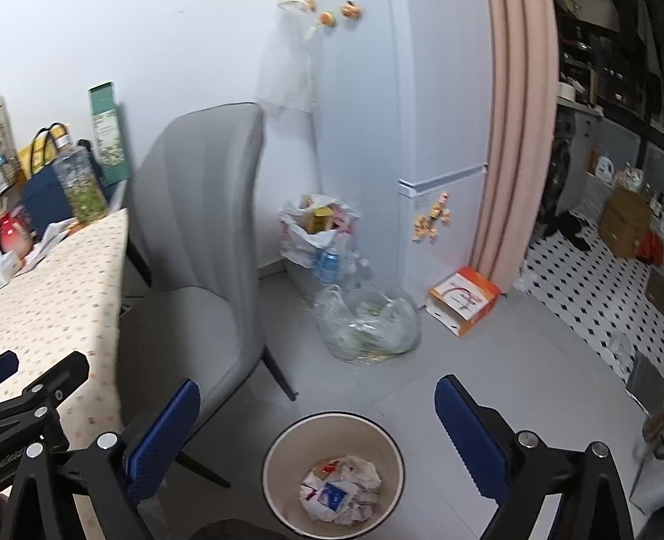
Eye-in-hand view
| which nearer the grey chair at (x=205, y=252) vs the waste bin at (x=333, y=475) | waste bin |
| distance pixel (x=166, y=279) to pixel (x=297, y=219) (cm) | 56.7 |
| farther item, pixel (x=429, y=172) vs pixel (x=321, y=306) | pixel (x=321, y=306) |
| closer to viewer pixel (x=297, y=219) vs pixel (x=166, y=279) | pixel (x=166, y=279) |
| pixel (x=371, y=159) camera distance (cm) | 92.0 |
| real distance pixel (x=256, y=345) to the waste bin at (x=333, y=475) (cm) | 36.6 |
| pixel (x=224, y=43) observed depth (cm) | 78.2 |
